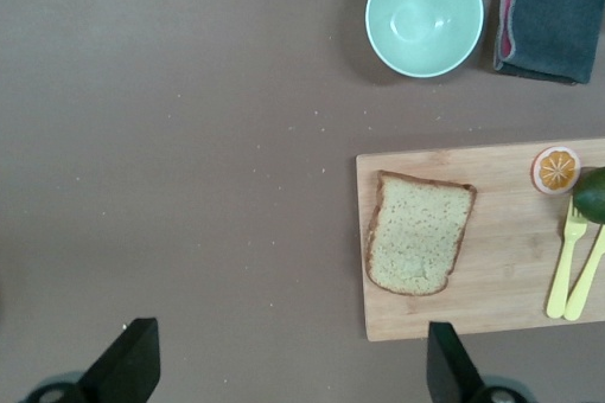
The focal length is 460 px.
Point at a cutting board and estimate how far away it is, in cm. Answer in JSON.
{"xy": [500, 281], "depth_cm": 57.0}
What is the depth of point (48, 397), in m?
0.105
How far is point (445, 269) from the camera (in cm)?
55.5
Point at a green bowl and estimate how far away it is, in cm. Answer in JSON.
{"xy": [424, 16], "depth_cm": 50.1}
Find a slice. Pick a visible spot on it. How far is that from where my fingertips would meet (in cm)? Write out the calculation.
Where the fingertips would meet: at (297, 332), depth ≈ 16.4 cm
Slice: at (421, 216), depth ≈ 52.4 cm
Forward = object depth - fingertip depth = 52.4 - 16.4 = 36.0 cm
Right of the fingertips ≈ 11.8 cm
Down from the fingertips ≈ -0.2 cm
Total distance = √(forward² + right² + down²) = √(36.0² + 11.8² + (-0.2)²) = 37.9 cm
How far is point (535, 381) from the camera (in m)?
0.611
